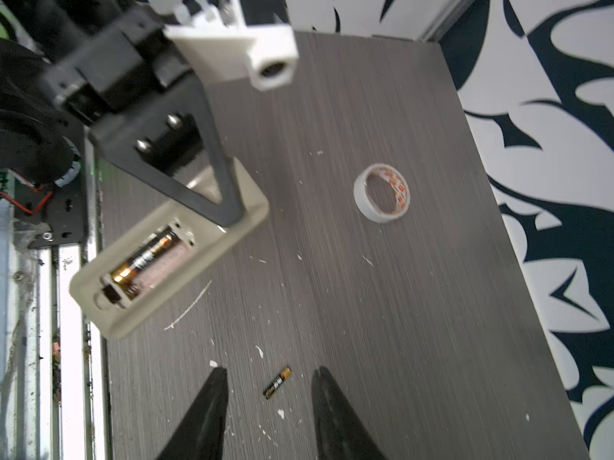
Q1. How far back from the lens is the spot at pixel column 139, row 340?
[a] 11.3 inches
[b] 21.8 inches
[c] 42.4 inches
A1. a

Q2. how far away is the spot at pixel column 39, row 140 from the camera in this shot
[a] 1.7 inches
[b] 2.8 inches
[c] 8.1 inches
[d] 4.8 inches
A2. c

Q3. What's the distance from my viewpoint to the spot at pixel column 375, row 320?
[a] 23.3 inches
[b] 16.3 inches
A3. b

Q4. distance from camera to the spot at pixel column 227, row 322?
[a] 20.3 inches
[b] 13.0 inches
A4. b

Q5. So which is further, the spot at pixel column 234, row 408 or the spot at pixel column 213, row 233?
[a] the spot at pixel column 213, row 233
[b] the spot at pixel column 234, row 408
A5. a

